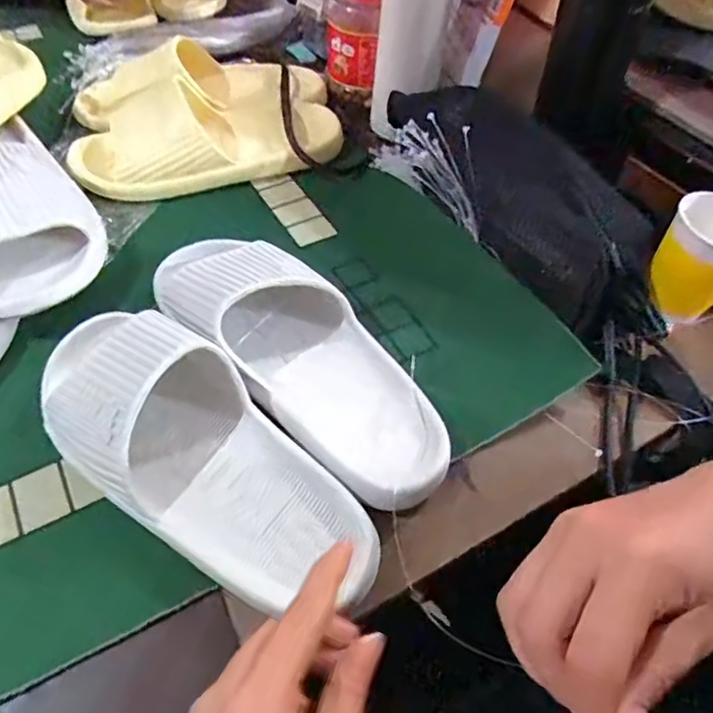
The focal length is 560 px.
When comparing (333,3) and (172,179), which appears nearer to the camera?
(172,179)

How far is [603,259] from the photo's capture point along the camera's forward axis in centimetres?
44.3

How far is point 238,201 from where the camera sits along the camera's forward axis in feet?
1.714

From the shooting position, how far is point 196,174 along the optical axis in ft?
1.682

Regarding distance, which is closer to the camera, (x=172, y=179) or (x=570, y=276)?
(x=570, y=276)

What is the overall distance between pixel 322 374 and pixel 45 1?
0.702 metres

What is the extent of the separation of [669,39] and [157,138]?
465mm

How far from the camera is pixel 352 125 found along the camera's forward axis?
2.050 ft

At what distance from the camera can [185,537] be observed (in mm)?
314

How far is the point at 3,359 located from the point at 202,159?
0.241 m

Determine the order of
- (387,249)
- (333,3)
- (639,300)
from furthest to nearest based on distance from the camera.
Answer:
(333,3) > (387,249) > (639,300)

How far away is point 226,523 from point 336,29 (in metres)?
0.502

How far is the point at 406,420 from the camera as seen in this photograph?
14.34 inches

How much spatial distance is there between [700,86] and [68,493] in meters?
0.568

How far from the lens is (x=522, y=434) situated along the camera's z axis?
0.386 meters

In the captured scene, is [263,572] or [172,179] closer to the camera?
[263,572]

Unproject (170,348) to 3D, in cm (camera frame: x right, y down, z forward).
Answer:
(-11.2, -0.5, 33.0)

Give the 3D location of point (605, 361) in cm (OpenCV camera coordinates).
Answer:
(18.7, 0.4, 42.5)

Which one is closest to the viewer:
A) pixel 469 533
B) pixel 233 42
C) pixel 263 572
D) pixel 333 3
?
pixel 263 572

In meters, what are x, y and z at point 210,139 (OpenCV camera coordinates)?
(-0.133, -0.196, 0.504)

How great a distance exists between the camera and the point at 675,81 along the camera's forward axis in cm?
46.9

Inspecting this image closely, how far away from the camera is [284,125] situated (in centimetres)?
56.4

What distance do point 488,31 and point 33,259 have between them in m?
0.444
